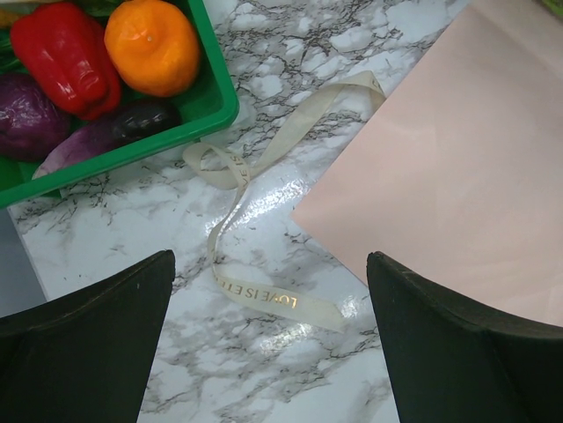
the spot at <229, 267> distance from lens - 337 mm
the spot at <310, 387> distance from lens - 333 mm
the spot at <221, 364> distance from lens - 337 mm
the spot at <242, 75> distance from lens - 337 mm
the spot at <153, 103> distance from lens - 301 mm
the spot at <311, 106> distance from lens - 333 mm
